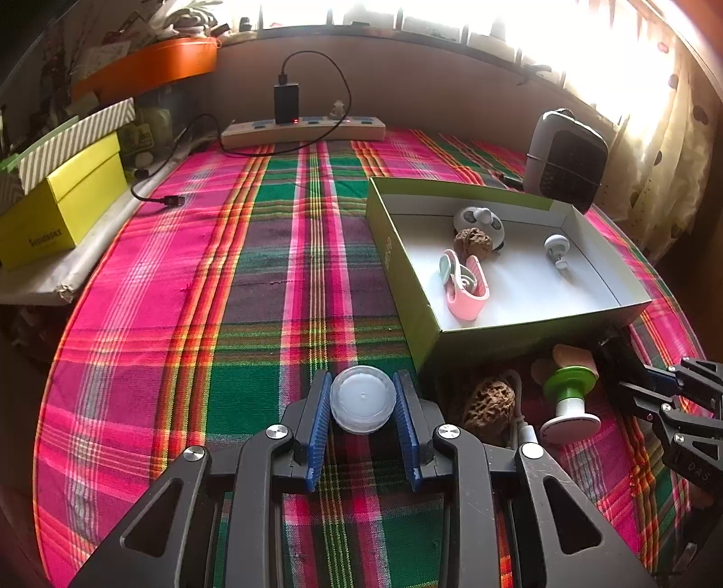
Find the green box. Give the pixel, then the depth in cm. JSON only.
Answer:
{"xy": [409, 290], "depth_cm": 13.4}

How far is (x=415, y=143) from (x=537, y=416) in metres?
0.430

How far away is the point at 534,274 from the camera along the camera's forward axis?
19.5 centimetres

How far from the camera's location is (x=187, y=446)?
9.8cm

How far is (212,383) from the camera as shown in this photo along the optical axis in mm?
121

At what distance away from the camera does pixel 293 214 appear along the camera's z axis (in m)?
0.217

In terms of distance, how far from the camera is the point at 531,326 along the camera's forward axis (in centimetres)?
11.5

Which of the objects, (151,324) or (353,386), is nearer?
(353,386)

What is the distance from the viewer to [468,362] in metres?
0.131

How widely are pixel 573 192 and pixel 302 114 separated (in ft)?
1.612

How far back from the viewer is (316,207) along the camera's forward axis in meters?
0.225

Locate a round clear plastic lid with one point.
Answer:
[363, 399]

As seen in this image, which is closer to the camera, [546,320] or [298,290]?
[546,320]

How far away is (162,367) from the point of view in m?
0.121

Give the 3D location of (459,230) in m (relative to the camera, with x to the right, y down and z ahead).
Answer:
(0.077, -0.061, 0.205)

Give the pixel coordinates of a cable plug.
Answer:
(174,200)

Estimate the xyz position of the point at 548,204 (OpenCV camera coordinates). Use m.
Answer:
(0.198, -0.109, 0.231)

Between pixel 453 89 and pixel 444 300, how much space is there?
1.743 ft

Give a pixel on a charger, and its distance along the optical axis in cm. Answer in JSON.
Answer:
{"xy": [286, 103], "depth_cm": 32.7}

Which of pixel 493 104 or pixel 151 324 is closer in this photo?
pixel 151 324

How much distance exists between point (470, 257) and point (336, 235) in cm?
9.7
